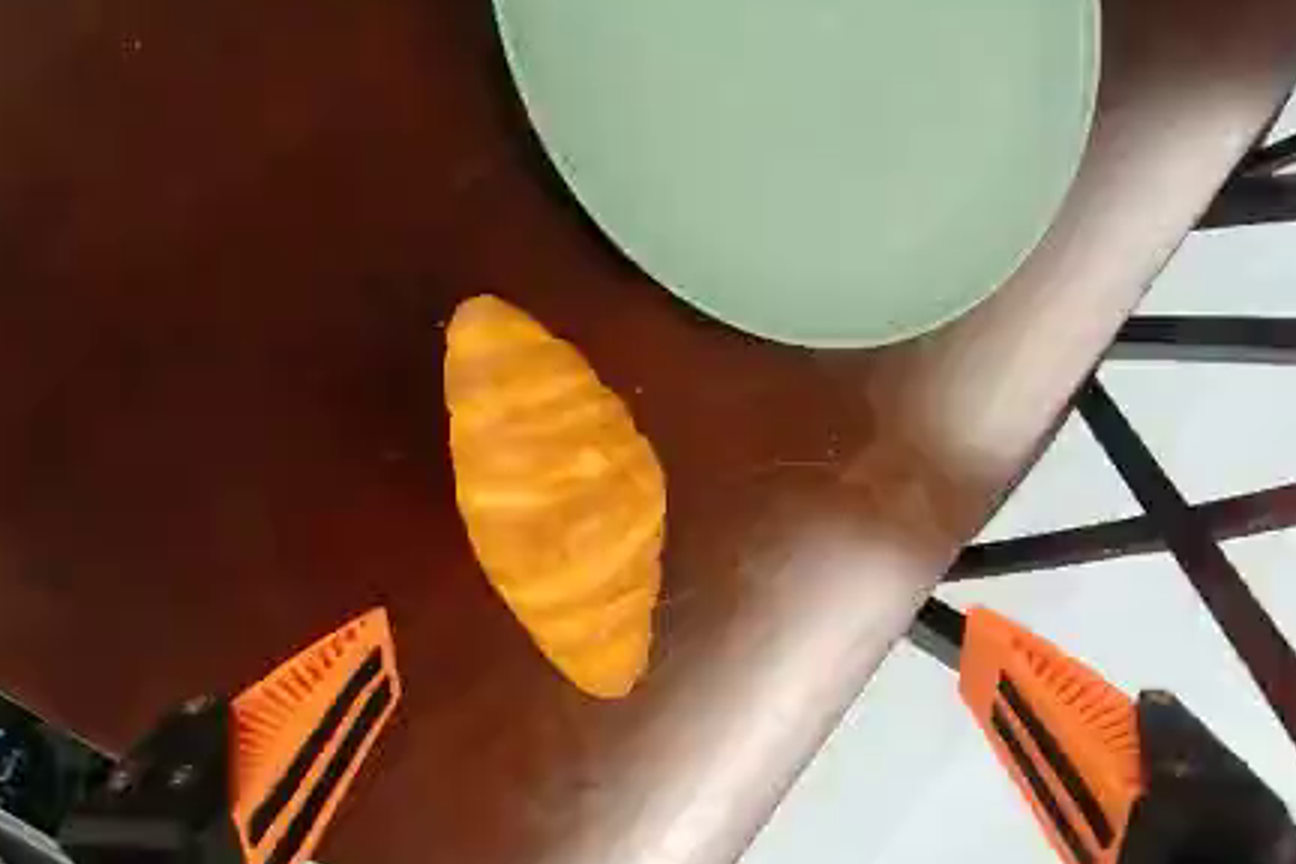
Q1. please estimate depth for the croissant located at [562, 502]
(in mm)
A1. 220 millimeters

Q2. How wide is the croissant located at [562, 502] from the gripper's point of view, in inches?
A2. 2.6 inches

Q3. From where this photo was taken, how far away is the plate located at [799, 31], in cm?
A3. 27.3 centimeters

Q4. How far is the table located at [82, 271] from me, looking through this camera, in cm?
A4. 21.0 centimeters

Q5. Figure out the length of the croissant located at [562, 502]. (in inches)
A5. 5.0 inches

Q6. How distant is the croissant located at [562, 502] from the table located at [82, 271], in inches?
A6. 6.2 inches

